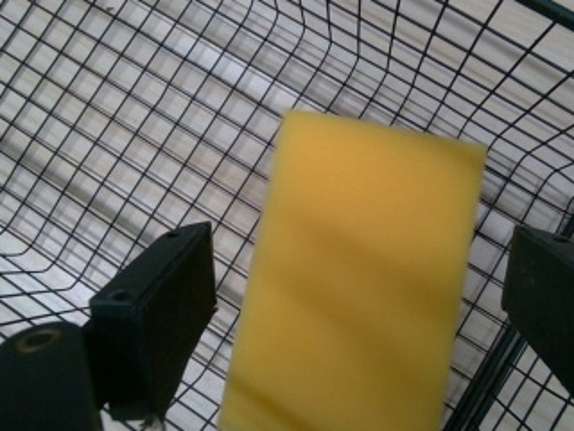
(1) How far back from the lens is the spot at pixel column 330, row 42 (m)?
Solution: 0.164 m or so.
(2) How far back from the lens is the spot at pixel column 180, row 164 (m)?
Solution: 0.173 m or so.
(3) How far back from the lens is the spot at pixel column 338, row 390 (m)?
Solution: 0.118 m or so.
